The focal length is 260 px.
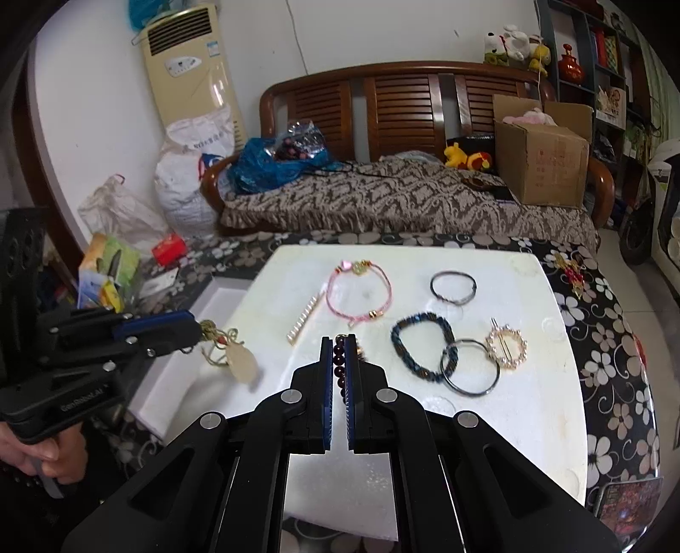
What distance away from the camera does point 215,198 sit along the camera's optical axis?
3.469ft

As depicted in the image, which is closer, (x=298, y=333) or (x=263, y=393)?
(x=263, y=393)

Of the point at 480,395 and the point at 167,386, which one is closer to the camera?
the point at 480,395

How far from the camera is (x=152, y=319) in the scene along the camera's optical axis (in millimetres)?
135

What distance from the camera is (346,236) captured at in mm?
528

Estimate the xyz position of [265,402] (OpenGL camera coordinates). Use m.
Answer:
(-0.024, -0.039, -0.075)

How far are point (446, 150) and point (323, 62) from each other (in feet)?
2.838

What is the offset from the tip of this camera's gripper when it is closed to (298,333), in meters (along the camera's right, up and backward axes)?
(-0.039, -0.012, -0.108)

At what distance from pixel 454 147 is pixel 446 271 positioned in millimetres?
1081

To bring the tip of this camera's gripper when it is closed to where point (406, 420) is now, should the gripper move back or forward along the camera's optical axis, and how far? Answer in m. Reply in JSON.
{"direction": "back", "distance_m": 0.063}

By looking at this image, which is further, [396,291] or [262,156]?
[262,156]

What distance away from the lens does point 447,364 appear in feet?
0.602

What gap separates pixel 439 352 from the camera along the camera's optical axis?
0.194m

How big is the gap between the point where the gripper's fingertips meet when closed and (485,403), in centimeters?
11.8

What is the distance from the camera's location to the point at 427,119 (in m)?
1.049

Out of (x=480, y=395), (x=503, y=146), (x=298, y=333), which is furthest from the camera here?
(x=503, y=146)

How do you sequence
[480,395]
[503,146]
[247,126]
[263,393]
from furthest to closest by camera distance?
[247,126]
[503,146]
[263,393]
[480,395]

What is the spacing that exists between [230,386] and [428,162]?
122.1 centimetres

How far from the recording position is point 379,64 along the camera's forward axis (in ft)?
3.291

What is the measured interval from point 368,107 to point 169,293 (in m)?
1.242

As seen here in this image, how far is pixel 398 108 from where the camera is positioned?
1.081 metres

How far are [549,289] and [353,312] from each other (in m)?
0.213

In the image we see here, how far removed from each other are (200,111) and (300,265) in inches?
57.87

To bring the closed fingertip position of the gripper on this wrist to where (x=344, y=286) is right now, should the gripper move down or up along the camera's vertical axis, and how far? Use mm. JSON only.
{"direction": "up", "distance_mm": 31}

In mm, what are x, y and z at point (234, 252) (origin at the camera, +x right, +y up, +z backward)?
(-244, 68, -570)

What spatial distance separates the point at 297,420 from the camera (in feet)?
0.236

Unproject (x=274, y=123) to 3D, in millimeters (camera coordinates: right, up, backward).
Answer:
(-390, 948, -1329)
